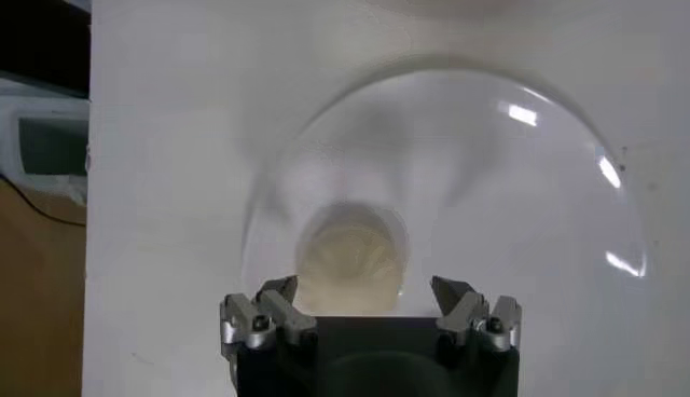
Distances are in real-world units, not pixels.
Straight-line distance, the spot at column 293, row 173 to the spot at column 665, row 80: thirty-two centimetres.
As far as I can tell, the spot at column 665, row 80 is twenty-nine centimetres from the camera.
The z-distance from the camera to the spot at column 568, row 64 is twenty-nine centimetres.
